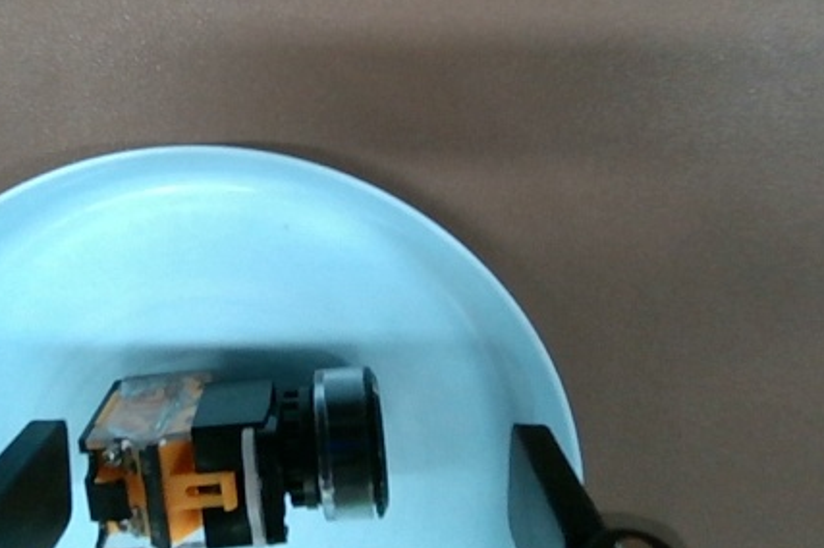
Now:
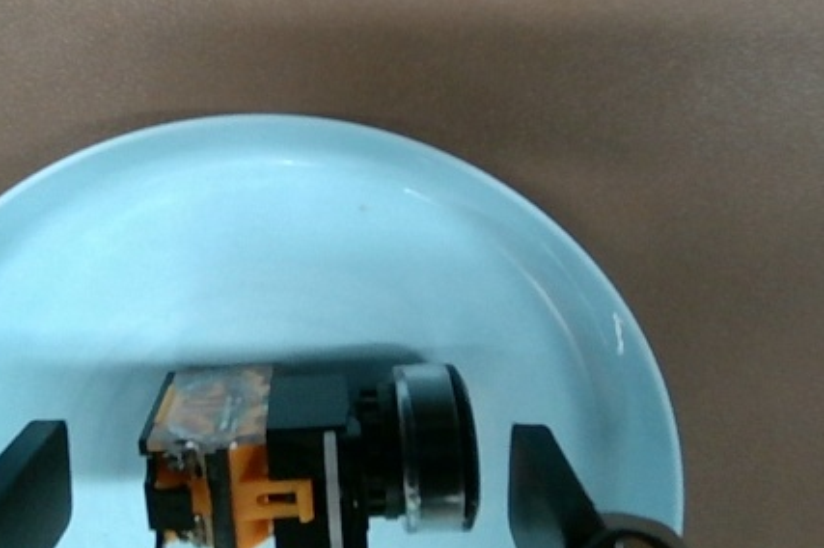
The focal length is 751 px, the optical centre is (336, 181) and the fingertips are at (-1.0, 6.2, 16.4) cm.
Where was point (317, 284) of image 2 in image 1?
[247, 296]
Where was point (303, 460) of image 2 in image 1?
[225, 454]
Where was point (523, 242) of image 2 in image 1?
[433, 257]
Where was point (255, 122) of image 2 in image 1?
[185, 153]
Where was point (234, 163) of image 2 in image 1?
[168, 189]
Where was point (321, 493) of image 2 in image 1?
[241, 483]
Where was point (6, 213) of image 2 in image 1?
out of view
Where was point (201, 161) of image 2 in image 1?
[138, 188]
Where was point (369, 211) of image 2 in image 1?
[293, 229]
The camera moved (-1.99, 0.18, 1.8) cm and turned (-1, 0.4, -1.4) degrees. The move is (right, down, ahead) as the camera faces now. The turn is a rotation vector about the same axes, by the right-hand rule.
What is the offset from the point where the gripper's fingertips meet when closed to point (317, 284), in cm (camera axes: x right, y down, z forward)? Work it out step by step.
Match in image 1: (247, 296)
Lens distortion: small
Without the rotation = (247, 296) rotated by (1, -0.4, 1.4) degrees = (239, 280)
Shift in x = 239 - 317 = -78 px
Pixels from centre = 239 - 336 = -97 px
Depth = (focal length * move right - pixels from centre * move ahead) / shift = (751 * (-1.99) - (-97) * 1.8) / (-78) = (-1494.49 - (-174.6)) / (-78) = -1319.89 / (-78) = 16.9 cm
Right of the camera = (x - centre x) * depth / focal length = (317 - 336) * 16.9 / 751 = -0.4 cm
Down from the camera = (y - centre y) * depth / focal length = (284 - 181) * 16.9 / 751 = 2.3 cm
Offset = (right, down, depth) - fingertips = (-0.4, 2.3, 16.9) - (-1.0, 6.2, 16.4) = (0.6, -3.9, 0.5) cm
Between the fingers? no
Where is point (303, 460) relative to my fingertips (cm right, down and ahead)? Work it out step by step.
Match in image 1: (225, 454)
Lens distortion: small
Without the rotation = (225, 454) rotated by (1, -0.4, 1.4) degrees = (214, 437)
Shift in x = 214 - 303 = -89 px
Pixels from centre = 214 - 336 = -122 px
Depth = (focal length * move right - pixels from centre * move ahead) / shift = (751 * (-1.99) - (-122) * 1.8) / (-89) = (-1494.49 - (-219.6)) / (-89) = -1274.89 / (-89) = 14.3 cm
Right of the camera = (x - centre x) * depth / focal length = (303 - 336) * 14.3 / 751 = -0.6 cm
Down from the camera = (y - centre y) * depth / focal length = (460 - 181) * 14.3 / 751 = 5.3 cm
Offset = (right, down, depth) - fingertips = (-0.6, 5.3, 14.3) - (-1.0, 6.2, 16.4) = (0.4, -0.9, -2.1) cm
Between the fingers? maybe
